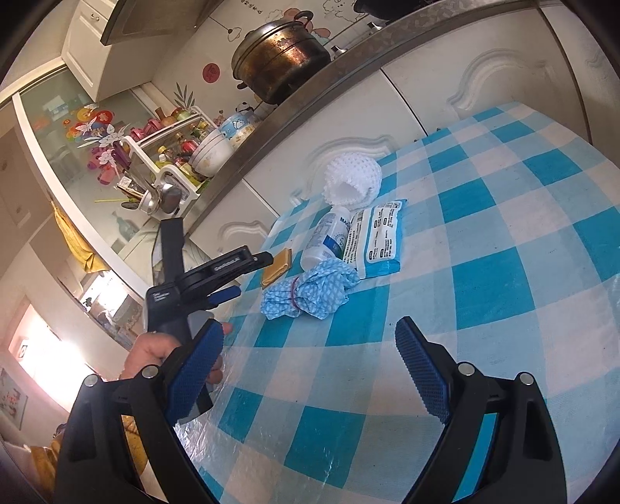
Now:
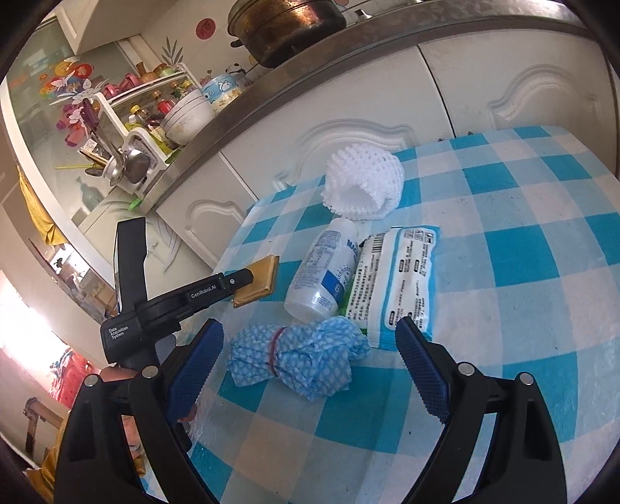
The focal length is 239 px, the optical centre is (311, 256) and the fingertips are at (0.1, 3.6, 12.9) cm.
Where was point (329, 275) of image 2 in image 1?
[328, 238]
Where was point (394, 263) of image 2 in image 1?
[371, 223]
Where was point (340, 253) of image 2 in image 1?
[336, 225]
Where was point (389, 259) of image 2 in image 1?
[367, 222]
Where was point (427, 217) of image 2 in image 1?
[399, 196]
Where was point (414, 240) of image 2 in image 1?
[384, 208]
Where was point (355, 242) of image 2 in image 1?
[347, 220]
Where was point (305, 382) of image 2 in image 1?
[314, 301]
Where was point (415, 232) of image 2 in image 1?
[386, 204]
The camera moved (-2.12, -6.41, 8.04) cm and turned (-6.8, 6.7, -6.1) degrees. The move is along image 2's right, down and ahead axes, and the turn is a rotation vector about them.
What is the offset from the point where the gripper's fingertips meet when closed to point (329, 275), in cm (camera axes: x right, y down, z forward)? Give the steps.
In image 1: (328, 238)
Lens distortion: small
With the camera's turn undone = (328, 238) rotated by (6.8, -6.7, 6.1) degrees = (303, 210)
Disparity in y = 210 − 275 = -65 px
Pixels from centre = 210 − 256 = -46 px
Depth = (focal length × move down − pixels from centre × move ahead) / disparity = (239 × (-6.41) − (-46) × 8.04) / (-65) = (-1531.99 − (-369.84)) / (-65) = -1162.15 / (-65) = 17.9 cm
Right of the camera = (x − centre x) × depth / focal length = (329 − 311) × 17.9 / 239 = 1.3 cm
Down from the camera = (y − centre y) × depth / focal length = (275 − 256) × 17.9 / 239 = 1.4 cm
From the fingertips = (right, down, depth) − fingertips = (1.3, 1.4, 17.9) − (0.1, 3.6, 12.9) = (1.2, -2.2, 5.0) cm
Is that point where the fingertips would close? no
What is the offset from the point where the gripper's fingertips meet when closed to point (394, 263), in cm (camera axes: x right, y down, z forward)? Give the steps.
In image 1: (371, 223)
Lens distortion: small
With the camera's turn undone = (371, 223) rotated by (6.8, -6.7, 6.1) degrees = (348, 200)
Disparity in y = 200 − 263 = -63 px
Pixels from centre = 200 − 256 = -56 px
Depth = (focal length × move down − pixels from centre × move ahead) / disparity = (239 × (-6.41) − (-56) × 8.04) / (-63) = (-1531.99 − (-450.24)) / (-63) = -1081.75 / (-63) = 17.2 cm
Right of the camera ≈ 6.2 cm
Down from the camera ≈ 0.5 cm
From the fingertips = (right, down, depth) − fingertips = (6.2, 0.5, 17.2) − (0.1, 3.6, 12.9) = (6.1, -3.1, 4.3) cm
Is that point where the fingertips would close? no
